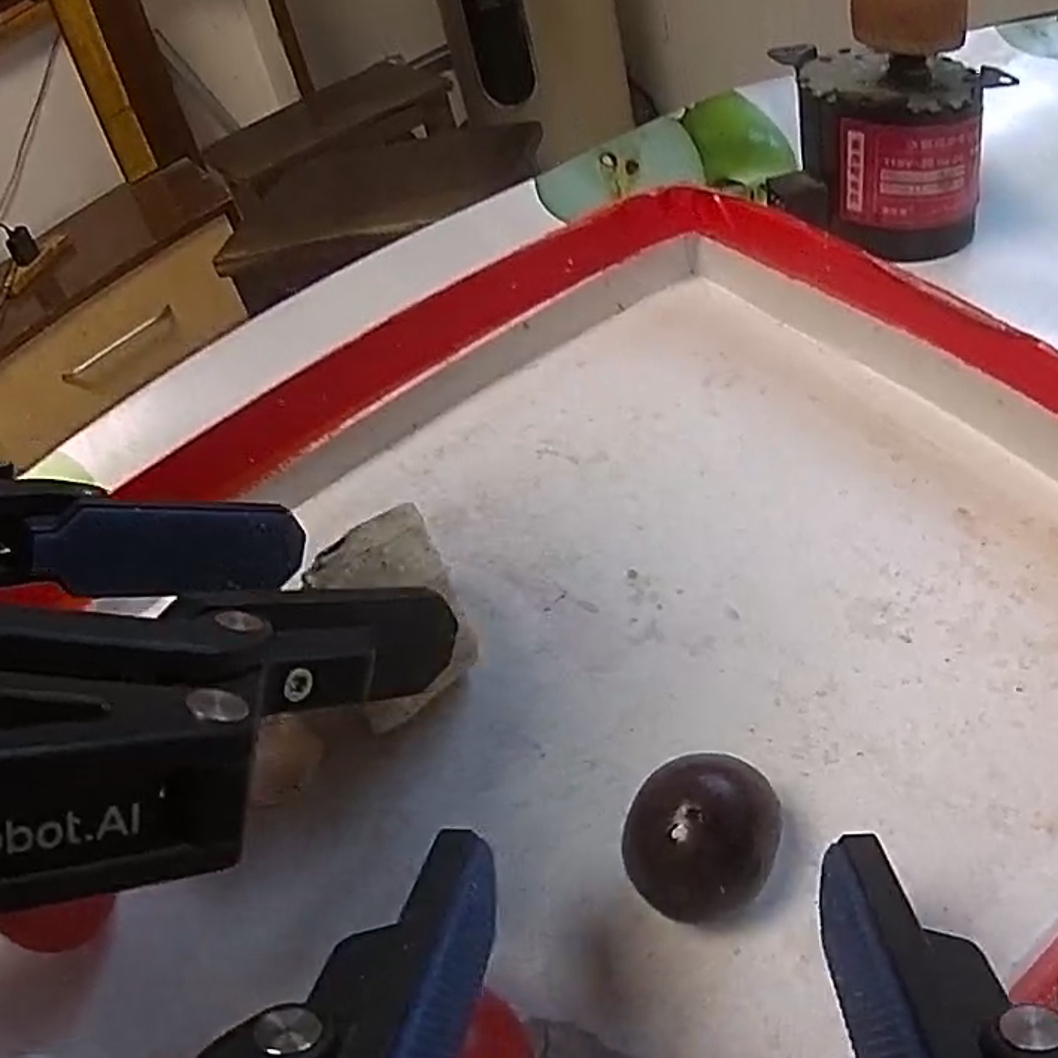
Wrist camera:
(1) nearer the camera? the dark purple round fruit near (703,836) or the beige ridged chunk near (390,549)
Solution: dark purple round fruit
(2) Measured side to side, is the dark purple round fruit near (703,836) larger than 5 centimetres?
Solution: Nope
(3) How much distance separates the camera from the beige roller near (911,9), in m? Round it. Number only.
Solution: 0.20
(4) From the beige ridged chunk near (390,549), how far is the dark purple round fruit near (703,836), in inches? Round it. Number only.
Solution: 3
